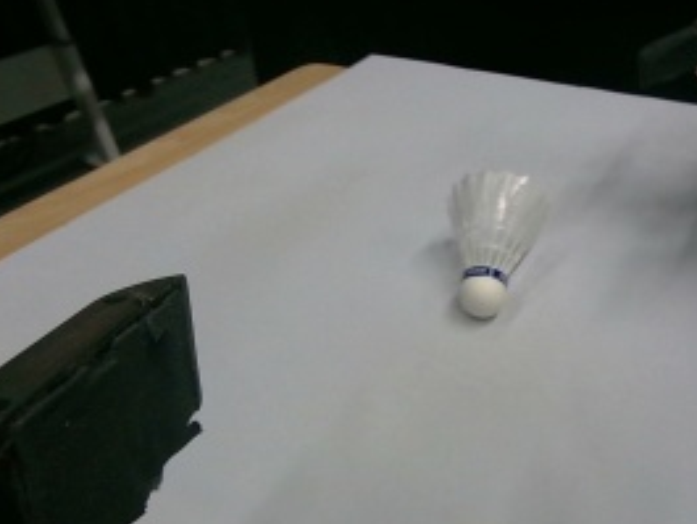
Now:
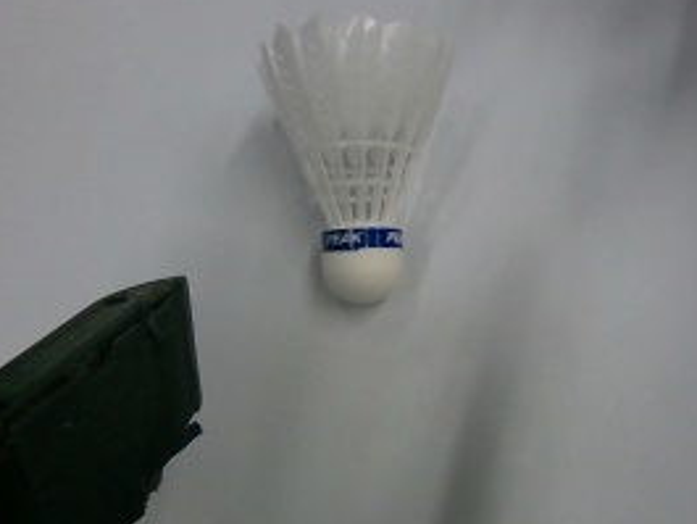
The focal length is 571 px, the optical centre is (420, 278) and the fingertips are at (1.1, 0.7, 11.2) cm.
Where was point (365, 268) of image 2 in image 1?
[485, 289]
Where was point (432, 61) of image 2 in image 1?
[539, 201]
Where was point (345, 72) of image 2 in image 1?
[494, 193]
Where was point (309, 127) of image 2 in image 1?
[469, 219]
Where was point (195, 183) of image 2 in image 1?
[393, 260]
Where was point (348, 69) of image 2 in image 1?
[496, 192]
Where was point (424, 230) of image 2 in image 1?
[521, 299]
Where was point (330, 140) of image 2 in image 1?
[478, 224]
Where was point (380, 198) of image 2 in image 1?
[499, 258]
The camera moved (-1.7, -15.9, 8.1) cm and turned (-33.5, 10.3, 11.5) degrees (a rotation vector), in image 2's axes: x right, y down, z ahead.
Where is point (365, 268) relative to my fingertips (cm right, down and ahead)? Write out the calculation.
Match in image 1: (485, 289)
Lens distortion: small
Corrected for the turn = (485, 289) rotated by (33.5, -10.3, -11.5) degrees = (344, -87)
Disparity in y = -87 − 268 = -355 px
Pixels from centre = -87 − 278 = -365 px
Depth = (focal length × move down − pixels from centre × move ahead) / disparity = (571 × (-15.9) − (-365) × 8.1) / (-355) = (-9078.9 − (-2956.5)) / (-355) = -6122.4 / (-355) = 17.2 cm
Right of the camera = (x − centre x) × depth / focal length = (365 − 420) × 17.2 / 571 = -1.7 cm
Down from the camera = (y − centre y) × depth / focal length = (268 − 278) × 17.2 / 571 = -0.3 cm
Offset = (right, down, depth) − fingertips = (-1.7, -0.3, 17.2) − (1.1, 0.7, 11.2) = (-2.8, -1.0, 6.0) cm
Would the fingertips close on that exact spot? no
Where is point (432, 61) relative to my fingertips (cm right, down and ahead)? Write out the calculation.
Match in image 1: (539, 201)
Lens distortion: small
Corrected for the turn = (539, 201) rotated by (33.5, -10.3, -11.5) degrees = (389, -234)
Disparity in y = -234 − 61 = -295 px
Pixels from centre = -234 − 278 = -512 px
Depth = (focal length × move down − pixels from centre × move ahead) / disparity = (571 × (-15.9) − (-512) × 8.1) / (-295) = (-9078.9 − (-4147.2)) / (-295) = -4931.7 / (-295) = 16.7 cm
Right of the camera = (x − centre x) × depth / focal length = (432 − 420) × 16.7 / 571 = 0.4 cm
Down from the camera = (y − centre y) × depth / focal length = (61 − 278) × 16.7 / 571 = -6.3 cm
Offset = (right, down, depth) − fingertips = (0.4, -6.3, 16.7) − (1.1, 0.7, 11.2) = (-0.7, -7.0, 5.5) cm
Would the fingertips close on that exact spot? no
